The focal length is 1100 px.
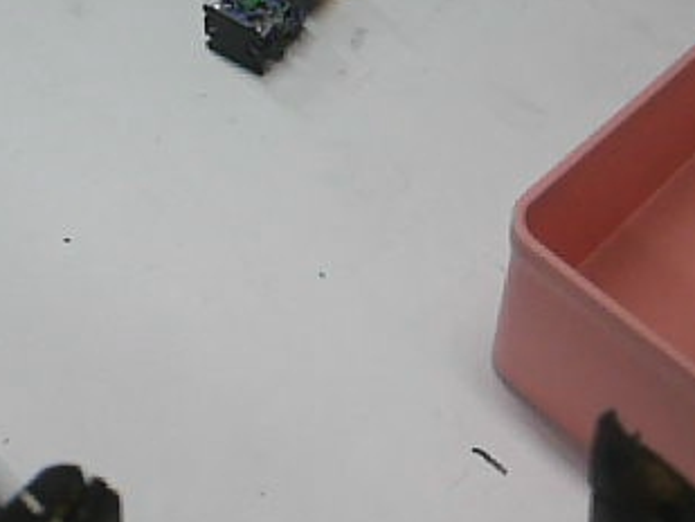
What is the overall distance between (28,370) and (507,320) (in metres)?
0.184

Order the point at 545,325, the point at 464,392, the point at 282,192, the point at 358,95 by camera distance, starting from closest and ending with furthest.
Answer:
1. the point at 545,325
2. the point at 464,392
3. the point at 282,192
4. the point at 358,95

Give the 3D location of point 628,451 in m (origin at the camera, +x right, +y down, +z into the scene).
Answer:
(0.028, 0.019, 0.111)

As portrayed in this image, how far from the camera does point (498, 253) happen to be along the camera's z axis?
474 millimetres

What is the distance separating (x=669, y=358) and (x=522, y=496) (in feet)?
0.338

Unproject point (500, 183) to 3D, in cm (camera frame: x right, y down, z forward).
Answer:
(6.8, -3.5, 49.4)

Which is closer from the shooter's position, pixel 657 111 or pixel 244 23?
pixel 657 111

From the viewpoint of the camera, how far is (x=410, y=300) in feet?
1.508

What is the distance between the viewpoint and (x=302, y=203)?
18.94 inches

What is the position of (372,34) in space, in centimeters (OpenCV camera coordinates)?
(1.2, -11.0, 53.6)

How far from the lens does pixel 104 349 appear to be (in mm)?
436

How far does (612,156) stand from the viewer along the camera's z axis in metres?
0.404

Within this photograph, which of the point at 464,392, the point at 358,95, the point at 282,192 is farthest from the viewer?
the point at 358,95

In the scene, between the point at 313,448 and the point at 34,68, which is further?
the point at 34,68

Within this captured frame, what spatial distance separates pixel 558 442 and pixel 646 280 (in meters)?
0.083

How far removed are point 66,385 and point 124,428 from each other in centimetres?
2.9

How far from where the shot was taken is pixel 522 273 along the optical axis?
1.219 ft

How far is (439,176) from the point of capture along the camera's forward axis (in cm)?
49.4

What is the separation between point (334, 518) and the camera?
0.409 meters

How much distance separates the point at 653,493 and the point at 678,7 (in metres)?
0.499

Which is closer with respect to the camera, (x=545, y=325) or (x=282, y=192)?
(x=545, y=325)

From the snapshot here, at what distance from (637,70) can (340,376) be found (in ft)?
0.717

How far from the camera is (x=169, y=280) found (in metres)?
0.455
